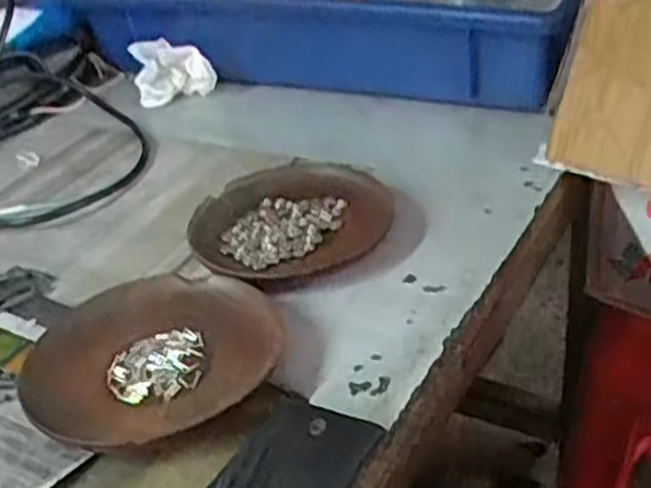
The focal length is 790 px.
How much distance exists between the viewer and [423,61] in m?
0.570

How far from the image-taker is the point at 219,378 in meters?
0.353

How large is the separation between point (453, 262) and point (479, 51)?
18.7 centimetres

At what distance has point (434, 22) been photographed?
0.537m

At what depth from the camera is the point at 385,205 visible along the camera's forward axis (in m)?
0.452

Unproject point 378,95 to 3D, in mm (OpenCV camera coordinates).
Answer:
(41, -115, 620)

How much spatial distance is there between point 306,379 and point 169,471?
76 millimetres

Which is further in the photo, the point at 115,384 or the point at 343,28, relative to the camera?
the point at 343,28

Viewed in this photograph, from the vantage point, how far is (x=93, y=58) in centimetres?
72.9

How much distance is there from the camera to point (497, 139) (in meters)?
0.513

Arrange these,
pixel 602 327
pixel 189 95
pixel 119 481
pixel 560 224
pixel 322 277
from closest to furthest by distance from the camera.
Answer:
pixel 119 481 → pixel 322 277 → pixel 560 224 → pixel 602 327 → pixel 189 95

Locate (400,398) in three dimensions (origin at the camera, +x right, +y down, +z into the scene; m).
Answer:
(0.033, 0.067, 0.340)

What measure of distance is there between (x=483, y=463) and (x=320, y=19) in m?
0.386

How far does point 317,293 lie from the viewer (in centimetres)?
41.0

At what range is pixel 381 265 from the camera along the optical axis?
426 mm

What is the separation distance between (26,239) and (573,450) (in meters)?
0.445

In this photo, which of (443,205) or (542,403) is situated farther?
(542,403)

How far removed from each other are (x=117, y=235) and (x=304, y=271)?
0.134 metres

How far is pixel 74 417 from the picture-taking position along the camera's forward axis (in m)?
0.340

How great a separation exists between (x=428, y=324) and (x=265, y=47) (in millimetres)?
359

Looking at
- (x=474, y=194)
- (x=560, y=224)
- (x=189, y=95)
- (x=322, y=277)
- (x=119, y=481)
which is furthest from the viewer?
(x=189, y=95)

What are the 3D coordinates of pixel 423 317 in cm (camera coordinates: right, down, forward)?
(4.9, 3.6, 38.6)
